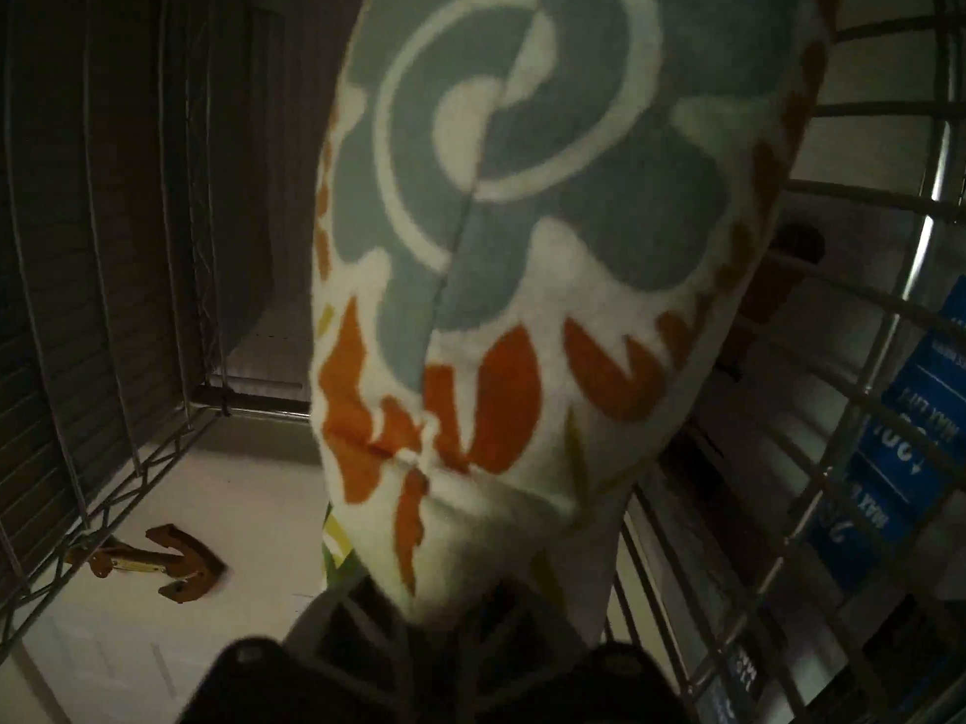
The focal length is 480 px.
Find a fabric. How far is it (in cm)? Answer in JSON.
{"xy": [564, 136], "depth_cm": 5.6}
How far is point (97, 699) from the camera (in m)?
1.09
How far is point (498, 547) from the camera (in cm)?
7.8
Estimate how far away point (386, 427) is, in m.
0.08
